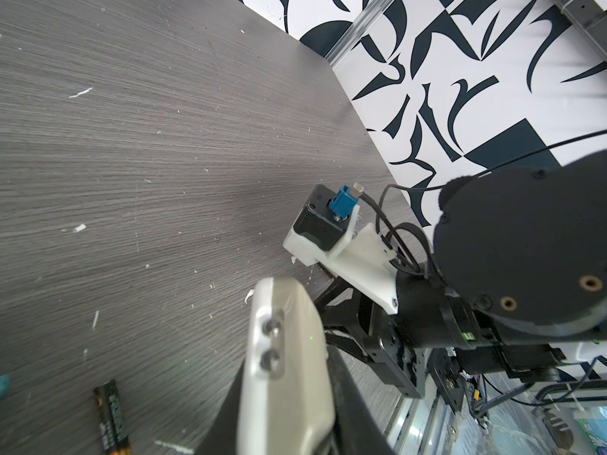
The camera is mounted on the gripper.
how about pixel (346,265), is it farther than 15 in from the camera no
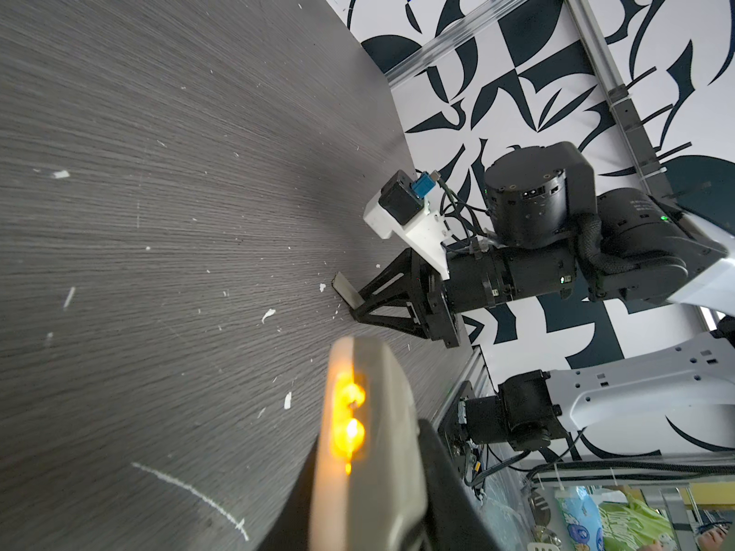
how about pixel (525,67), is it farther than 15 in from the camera yes
